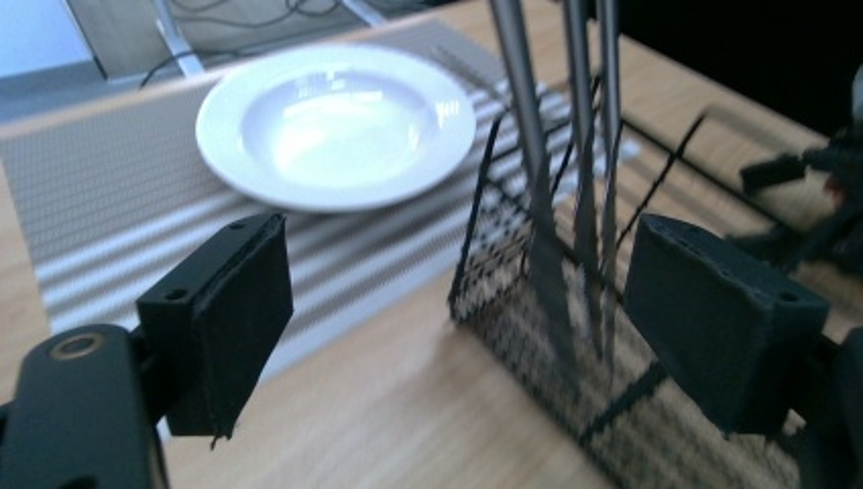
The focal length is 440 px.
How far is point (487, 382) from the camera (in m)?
0.246
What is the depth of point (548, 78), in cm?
46.1
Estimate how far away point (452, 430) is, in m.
0.229
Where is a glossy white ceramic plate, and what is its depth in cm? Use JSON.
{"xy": [336, 123], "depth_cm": 37.7}
